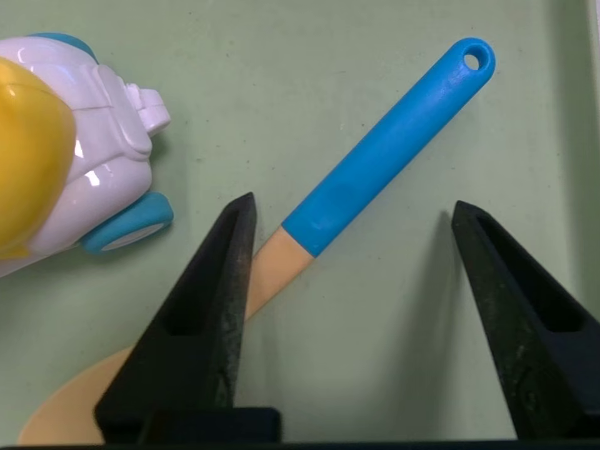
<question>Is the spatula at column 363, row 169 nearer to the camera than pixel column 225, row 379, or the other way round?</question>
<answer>pixel column 225, row 379</answer>
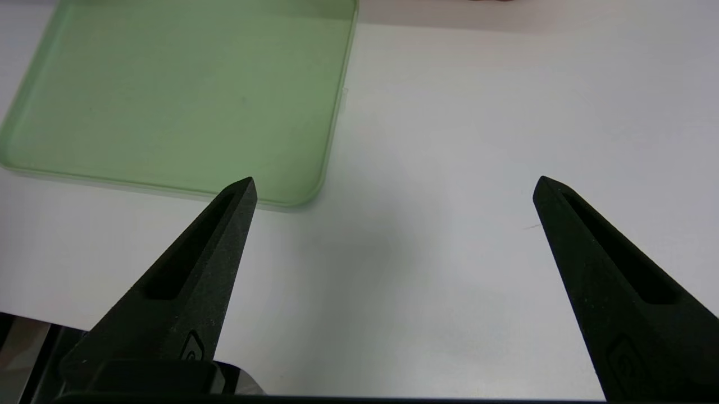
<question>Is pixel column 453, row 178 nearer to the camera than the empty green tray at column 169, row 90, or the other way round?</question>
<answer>pixel column 453, row 178</answer>
